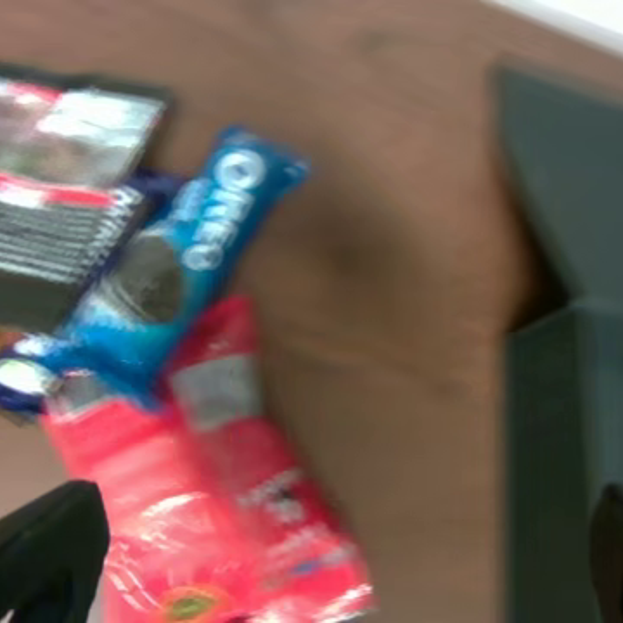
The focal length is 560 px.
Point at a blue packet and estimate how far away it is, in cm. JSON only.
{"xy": [141, 308], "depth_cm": 23.6}
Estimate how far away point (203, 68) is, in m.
0.365
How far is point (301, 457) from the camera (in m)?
0.307
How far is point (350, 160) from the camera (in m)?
0.379
